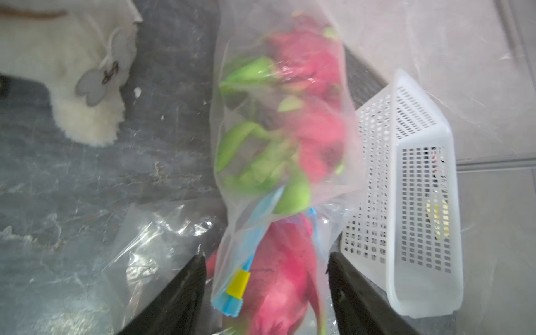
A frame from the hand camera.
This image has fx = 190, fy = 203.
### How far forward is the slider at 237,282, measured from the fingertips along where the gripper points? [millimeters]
5mm

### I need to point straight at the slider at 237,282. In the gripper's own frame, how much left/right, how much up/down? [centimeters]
left 1.7cm, down 2.1cm

